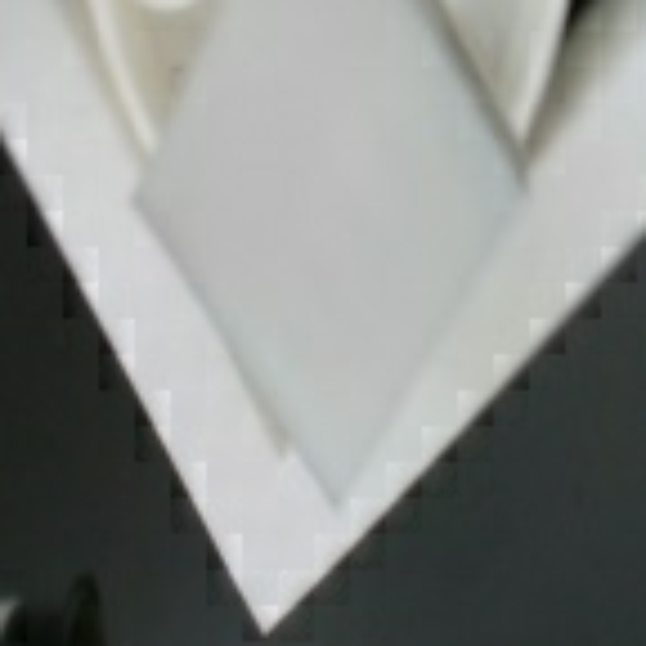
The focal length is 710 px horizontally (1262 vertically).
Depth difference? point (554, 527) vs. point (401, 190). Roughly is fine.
~11 centimetres
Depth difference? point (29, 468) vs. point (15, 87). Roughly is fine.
~5 centimetres
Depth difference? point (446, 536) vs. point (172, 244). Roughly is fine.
~11 centimetres
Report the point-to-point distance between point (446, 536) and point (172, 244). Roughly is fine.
~13 centimetres
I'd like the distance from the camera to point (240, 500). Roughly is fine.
~17 centimetres
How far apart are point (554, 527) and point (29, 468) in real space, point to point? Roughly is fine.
~15 centimetres
